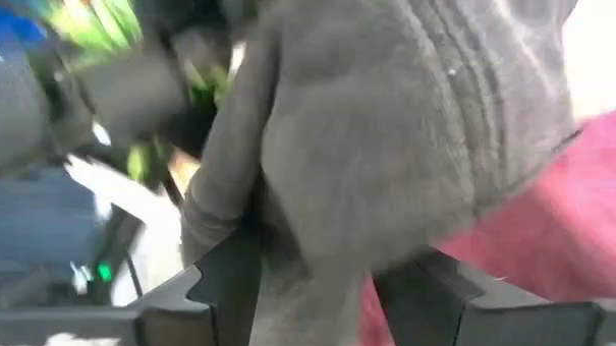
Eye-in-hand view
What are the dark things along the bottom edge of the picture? Gripper fingers
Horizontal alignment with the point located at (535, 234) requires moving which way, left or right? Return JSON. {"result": "right"}
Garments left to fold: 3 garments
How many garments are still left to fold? There are 3 garments left to fold.
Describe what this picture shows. A blurry close-up shows grey fabric in front of a gripper's dark fingers, with reddish-pink material on the right and dark equipment on the left.
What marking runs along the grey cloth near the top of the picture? A line of stitching
